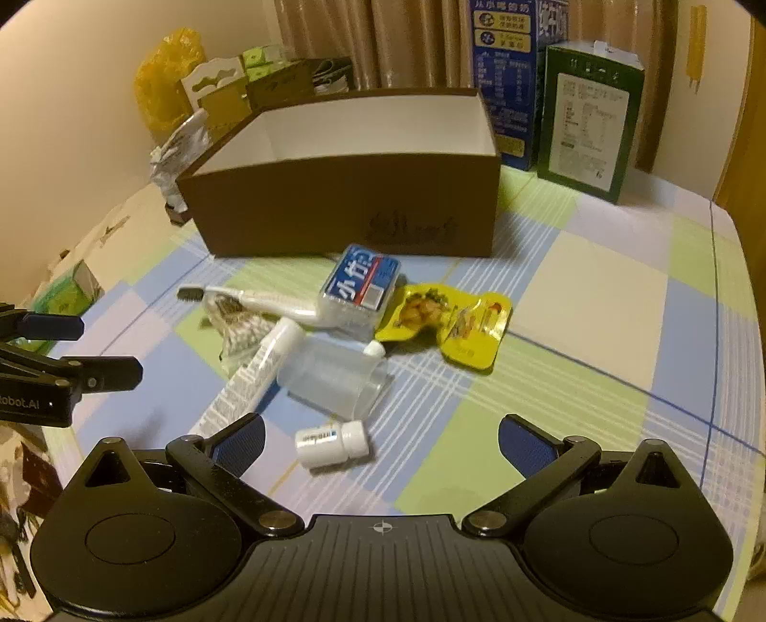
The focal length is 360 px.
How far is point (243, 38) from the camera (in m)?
1.27
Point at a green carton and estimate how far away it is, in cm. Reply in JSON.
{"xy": [589, 115], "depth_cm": 32.3}
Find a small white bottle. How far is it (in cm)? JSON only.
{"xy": [333, 443], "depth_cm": 22.1}
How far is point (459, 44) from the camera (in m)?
1.02
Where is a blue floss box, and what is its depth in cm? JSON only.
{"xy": [362, 287], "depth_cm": 29.3}
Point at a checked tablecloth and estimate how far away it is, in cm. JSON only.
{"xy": [599, 311], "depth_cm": 29.0}
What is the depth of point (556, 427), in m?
0.23
